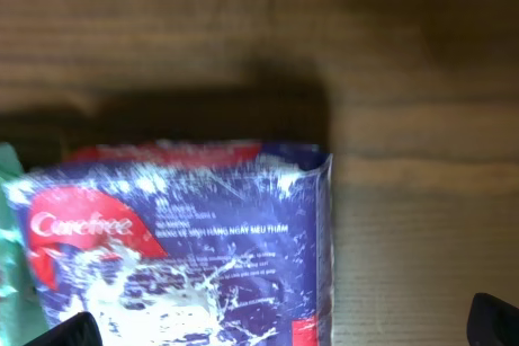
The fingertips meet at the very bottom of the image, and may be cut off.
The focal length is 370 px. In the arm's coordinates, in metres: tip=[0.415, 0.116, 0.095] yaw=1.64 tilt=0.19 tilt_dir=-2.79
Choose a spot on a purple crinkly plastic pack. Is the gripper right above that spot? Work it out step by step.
Purple crinkly plastic pack: at (177, 230)
Going straight down, the gripper lands at: (279, 266)
Gap right in the picture: about -0.038 m
Gap up in the picture: about 0.014 m
Picture right, in the arm's axes = (cos(yaw), sin(yaw)) = (cos(1.64), sin(1.64)) = (-0.069, 0.998)
Picture up, in the arm's axes = (-sin(yaw), cos(yaw)) = (-0.998, -0.069)
Move = gap right * picture right + gap up * picture up = -0.038 * (-0.069, 0.998) + 0.014 * (-0.998, -0.069) = (-0.011, -0.039) m
Goal = tip + move = (0.415, 0.116) + (-0.011, -0.039) = (0.404, 0.077) m
Distance to move = sqrt((-0.011)^2 + (-0.039)^2) = 0.041 m
Lined up (within 0.02 m)? 0.041 >= 0.02, so no
